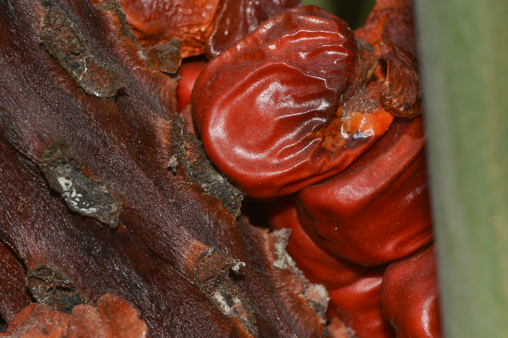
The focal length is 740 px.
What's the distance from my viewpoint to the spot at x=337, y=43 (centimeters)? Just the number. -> 10.1
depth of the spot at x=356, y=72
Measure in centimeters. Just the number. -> 10.2
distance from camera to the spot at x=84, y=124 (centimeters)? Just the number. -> 9.6
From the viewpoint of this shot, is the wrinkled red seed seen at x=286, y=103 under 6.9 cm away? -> No.
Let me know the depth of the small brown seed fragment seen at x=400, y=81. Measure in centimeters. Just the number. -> 10.2
